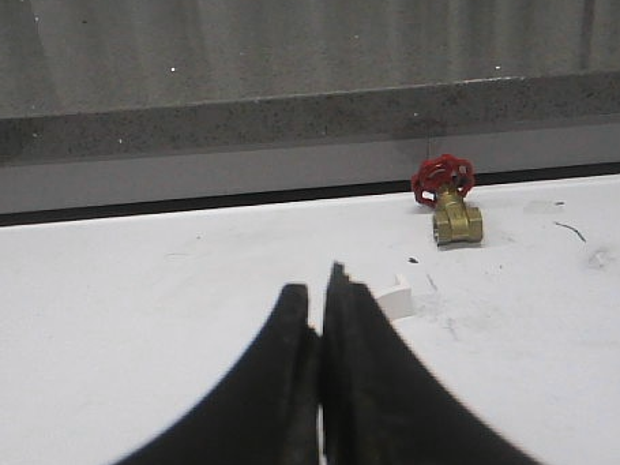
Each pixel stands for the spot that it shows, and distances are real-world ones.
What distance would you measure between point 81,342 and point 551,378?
11.08 inches

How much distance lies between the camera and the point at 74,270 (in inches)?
20.09

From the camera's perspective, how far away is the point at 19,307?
47.4 centimetres

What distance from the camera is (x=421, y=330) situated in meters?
0.414

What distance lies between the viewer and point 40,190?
0.579 metres

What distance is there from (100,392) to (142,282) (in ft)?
0.364

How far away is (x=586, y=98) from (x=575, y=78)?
0.022 m

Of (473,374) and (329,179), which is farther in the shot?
(329,179)

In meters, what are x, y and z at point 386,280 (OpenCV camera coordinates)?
(0.053, 0.033, 0.467)

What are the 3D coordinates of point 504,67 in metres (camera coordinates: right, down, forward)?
(0.168, -0.142, 0.565)

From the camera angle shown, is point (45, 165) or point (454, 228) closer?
point (454, 228)

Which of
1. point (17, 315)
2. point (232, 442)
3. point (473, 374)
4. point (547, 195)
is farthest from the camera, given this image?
point (547, 195)

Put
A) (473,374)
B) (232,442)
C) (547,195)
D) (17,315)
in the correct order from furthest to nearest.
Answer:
(547,195) → (17,315) → (473,374) → (232,442)

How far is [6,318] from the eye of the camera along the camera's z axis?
0.463 m

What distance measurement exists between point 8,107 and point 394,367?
1.840 feet

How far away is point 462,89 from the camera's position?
0.540 m

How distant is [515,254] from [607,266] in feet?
0.198

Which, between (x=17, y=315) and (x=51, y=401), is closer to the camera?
(x=51, y=401)

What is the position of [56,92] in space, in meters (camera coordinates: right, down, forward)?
(-0.226, -0.126, 0.599)

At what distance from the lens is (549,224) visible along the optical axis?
1.693ft

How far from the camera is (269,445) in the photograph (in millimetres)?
71

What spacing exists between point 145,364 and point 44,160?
0.242m

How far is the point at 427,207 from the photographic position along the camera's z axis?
1.820 ft
